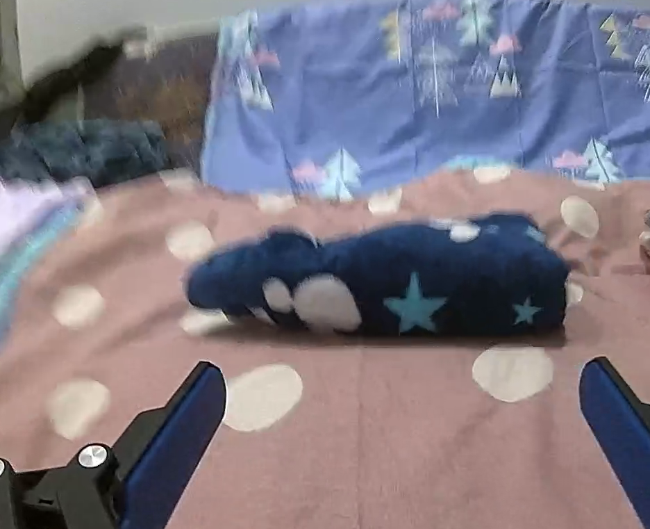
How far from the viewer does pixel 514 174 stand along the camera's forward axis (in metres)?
0.656

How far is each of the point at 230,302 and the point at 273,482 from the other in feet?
0.674

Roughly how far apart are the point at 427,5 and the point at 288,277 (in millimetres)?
876

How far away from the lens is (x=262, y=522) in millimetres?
240

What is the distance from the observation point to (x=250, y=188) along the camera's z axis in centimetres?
89.9

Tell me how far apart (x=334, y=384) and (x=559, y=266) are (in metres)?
0.220

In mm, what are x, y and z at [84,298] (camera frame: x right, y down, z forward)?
(-335, 49, 522)

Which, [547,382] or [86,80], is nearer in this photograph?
[547,382]

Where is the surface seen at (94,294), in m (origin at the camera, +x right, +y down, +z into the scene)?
(-0.323, 0.044, 0.532)

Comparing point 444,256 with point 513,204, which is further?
point 513,204

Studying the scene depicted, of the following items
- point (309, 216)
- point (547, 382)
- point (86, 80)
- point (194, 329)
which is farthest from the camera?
point (86, 80)

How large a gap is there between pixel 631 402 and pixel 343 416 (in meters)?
0.252

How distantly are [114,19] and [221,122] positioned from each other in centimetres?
69.4

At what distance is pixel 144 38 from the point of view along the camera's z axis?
106.4 cm

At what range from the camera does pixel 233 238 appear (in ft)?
2.139

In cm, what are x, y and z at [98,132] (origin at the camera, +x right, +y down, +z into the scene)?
(-61.5, -33.0, 98.1)

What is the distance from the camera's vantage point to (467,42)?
2.940 feet

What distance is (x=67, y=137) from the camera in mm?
934

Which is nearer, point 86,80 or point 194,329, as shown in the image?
point 194,329

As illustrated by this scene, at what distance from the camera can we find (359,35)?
95.2cm

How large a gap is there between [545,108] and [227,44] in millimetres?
835

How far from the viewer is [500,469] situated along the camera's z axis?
24.1 centimetres

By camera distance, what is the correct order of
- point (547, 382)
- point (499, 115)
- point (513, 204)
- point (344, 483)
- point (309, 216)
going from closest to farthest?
1. point (344, 483)
2. point (547, 382)
3. point (513, 204)
4. point (309, 216)
5. point (499, 115)
